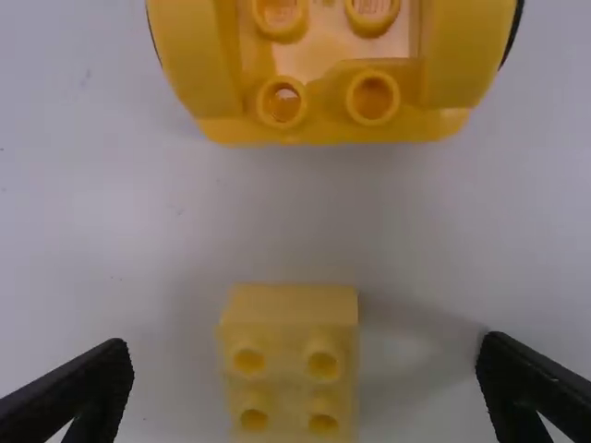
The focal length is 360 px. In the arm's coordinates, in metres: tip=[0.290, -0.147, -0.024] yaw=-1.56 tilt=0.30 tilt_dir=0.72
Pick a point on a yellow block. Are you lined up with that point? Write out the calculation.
Yellow block: at (288, 318)
Going straight down, the gripper lands at: (305, 355)
Gap right in the picture ≈ -0.002 m
Gap up in the picture ≈ 0.015 m
Picture right, in the arm's axes = (cos(yaw), sin(yaw)) = (cos(-1.56), sin(-1.56)) = (0.011, -1.000)
Picture up, in the arm's axes = (-sin(yaw), cos(yaw)) = (1.000, 0.011)
Move = gap right × picture right + gap up × picture up = -0.002 × (0.011, -1.000) + 0.015 × (1.000, 0.011) = (0.015, 0.002) m
Target = tip + move = (0.290, -0.147) + (0.015, 0.002) = (0.305, -0.145) m
Distance to move = √(0.015² + 0.002²) = 0.015 m
Lined up (within 0.02 m)? 0.015 < 0.02, so yes
